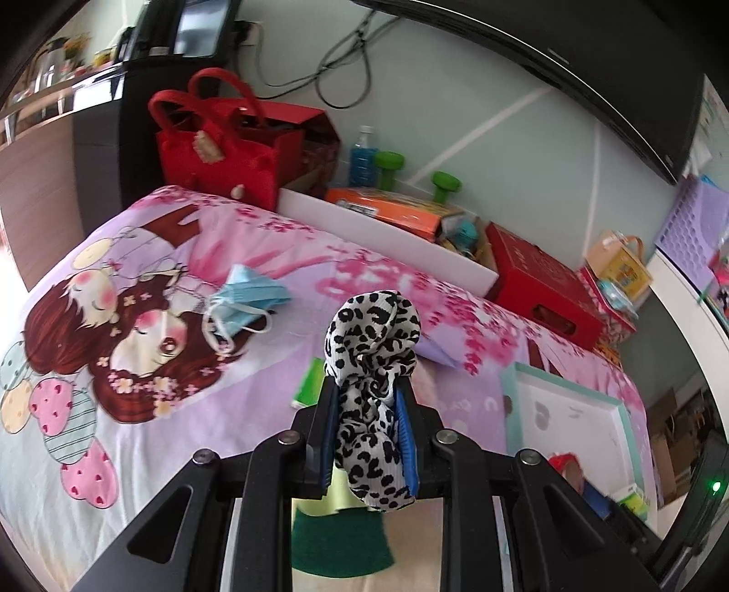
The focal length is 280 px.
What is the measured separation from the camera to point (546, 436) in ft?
0.898

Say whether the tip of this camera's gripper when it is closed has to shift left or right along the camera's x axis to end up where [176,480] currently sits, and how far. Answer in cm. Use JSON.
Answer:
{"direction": "left", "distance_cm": 4.9}

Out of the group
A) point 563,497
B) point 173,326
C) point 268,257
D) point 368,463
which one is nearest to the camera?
point 563,497

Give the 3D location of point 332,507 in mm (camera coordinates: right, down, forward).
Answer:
(-18, 118, 140)

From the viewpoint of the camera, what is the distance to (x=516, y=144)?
538 millimetres

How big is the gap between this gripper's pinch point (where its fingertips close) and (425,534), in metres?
0.160

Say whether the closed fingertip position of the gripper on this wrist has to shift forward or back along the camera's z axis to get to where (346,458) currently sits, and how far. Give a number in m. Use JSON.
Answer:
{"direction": "back", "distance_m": 0.042}

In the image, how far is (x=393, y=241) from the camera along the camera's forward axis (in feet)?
1.500

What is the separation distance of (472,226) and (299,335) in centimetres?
56.6

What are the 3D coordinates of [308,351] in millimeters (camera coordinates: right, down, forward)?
(-54, 37, 271)

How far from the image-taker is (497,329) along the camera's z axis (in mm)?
398

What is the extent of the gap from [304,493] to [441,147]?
0.745 meters

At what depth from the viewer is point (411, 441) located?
0.249 feet

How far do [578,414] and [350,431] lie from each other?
1.348 ft

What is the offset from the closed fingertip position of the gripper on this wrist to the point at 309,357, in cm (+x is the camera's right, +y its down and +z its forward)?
(-5.2, 0.8, 13.6)

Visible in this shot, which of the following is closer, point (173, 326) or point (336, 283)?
point (173, 326)

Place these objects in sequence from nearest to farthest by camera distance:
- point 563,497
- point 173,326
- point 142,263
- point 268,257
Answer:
point 563,497 < point 173,326 < point 142,263 < point 268,257

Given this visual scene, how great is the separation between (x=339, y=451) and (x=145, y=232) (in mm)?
390

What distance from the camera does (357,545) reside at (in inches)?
5.26

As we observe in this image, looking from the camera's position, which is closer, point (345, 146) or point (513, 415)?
point (513, 415)

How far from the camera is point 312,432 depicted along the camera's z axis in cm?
7.8

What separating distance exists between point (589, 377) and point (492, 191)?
1.690 feet

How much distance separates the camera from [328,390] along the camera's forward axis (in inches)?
3.97

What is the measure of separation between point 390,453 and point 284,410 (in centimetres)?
15.4

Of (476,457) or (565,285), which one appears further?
(565,285)

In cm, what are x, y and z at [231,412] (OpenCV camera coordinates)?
(-10.8, 8.1, 20.1)

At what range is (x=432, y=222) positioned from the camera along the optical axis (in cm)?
42.9
